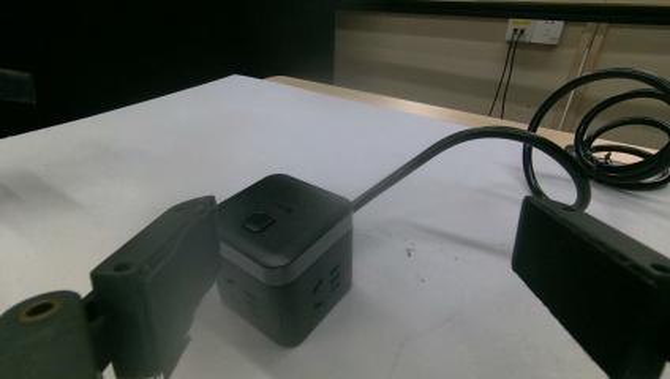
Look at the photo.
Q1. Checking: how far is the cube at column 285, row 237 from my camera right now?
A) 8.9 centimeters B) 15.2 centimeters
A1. B

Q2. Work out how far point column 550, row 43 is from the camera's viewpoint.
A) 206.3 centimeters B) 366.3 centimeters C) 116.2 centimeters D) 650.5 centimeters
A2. C

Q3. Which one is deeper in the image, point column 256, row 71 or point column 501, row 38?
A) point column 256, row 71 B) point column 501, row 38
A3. B

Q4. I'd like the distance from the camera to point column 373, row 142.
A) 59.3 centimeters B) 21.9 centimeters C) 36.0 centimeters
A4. C

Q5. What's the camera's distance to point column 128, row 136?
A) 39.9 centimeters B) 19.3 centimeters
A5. A

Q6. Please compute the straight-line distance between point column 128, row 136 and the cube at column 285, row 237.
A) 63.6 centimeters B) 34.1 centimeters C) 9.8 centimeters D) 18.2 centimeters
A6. B

